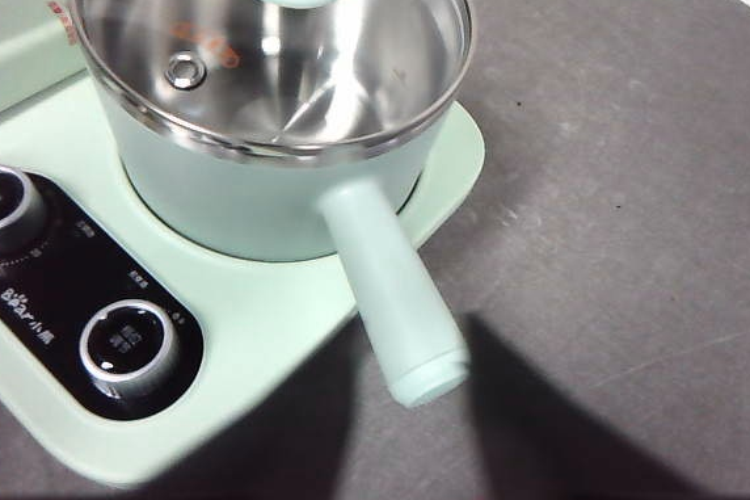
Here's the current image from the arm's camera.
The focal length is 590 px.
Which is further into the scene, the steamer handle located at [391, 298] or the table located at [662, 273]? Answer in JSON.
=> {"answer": "table"}
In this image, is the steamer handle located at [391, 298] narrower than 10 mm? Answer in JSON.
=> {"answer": false}
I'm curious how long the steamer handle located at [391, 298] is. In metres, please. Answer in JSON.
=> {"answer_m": 0.084}
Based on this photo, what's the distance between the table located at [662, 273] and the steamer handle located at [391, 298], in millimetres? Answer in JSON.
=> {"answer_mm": 249}
